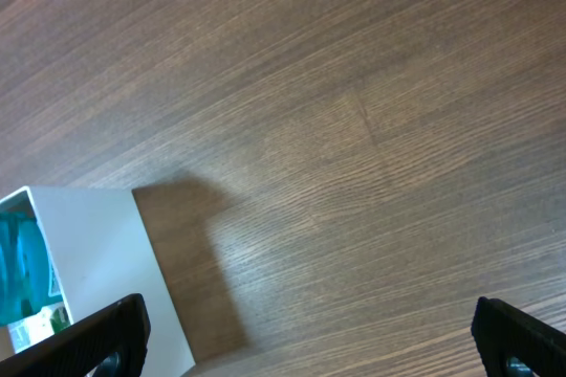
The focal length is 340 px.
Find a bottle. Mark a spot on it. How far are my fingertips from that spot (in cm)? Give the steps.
Where the fingertips would meet: pixel (319, 312), depth ≈ 9.5 cm
Bottle: pixel (23, 289), depth ≈ 23.0 cm
Ahead = object depth - fingertip depth = 23.0 - 9.5 = 13.5 cm
Right of the fingertips ≈ -20.2 cm
Down from the fingertips ≈ 3.5 cm
Straight-line distance = sqrt(ahead^2 + right^2 + down^2) = sqrt(13.5^2 + (-20.2)^2 + 3.5^2) = 24.5 cm
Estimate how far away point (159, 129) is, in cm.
34.1
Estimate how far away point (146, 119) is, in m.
0.346
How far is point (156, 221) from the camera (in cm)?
33.8
